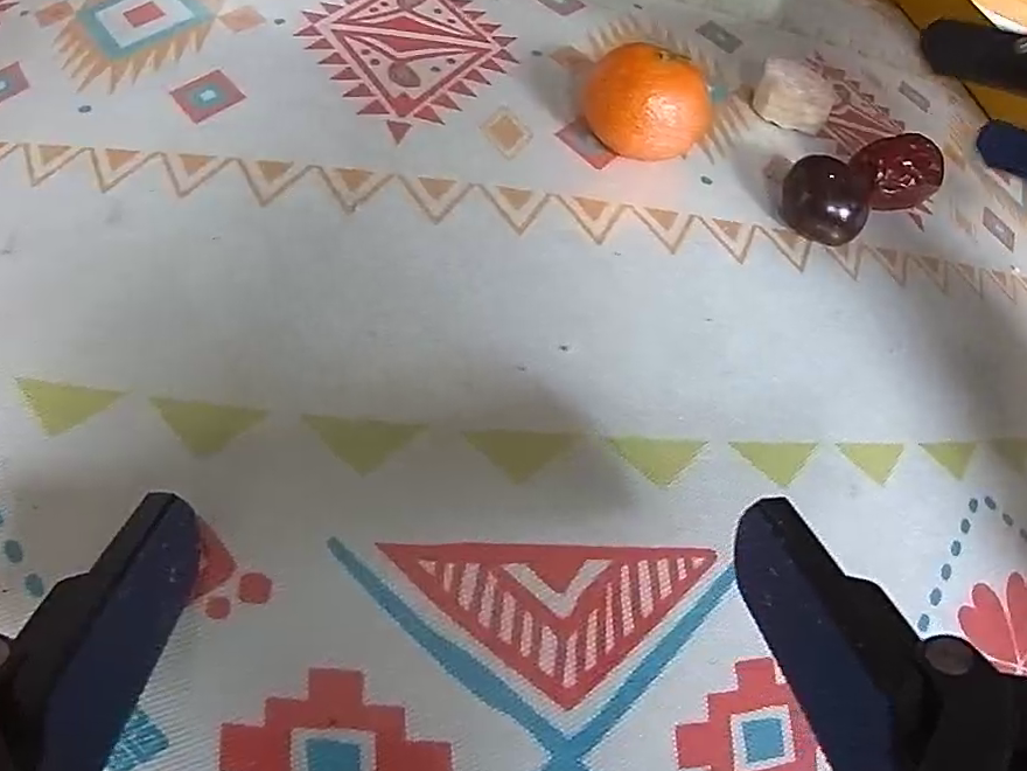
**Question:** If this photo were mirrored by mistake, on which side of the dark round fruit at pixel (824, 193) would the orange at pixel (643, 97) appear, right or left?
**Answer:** right

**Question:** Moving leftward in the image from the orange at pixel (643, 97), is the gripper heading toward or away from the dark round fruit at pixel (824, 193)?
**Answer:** away from

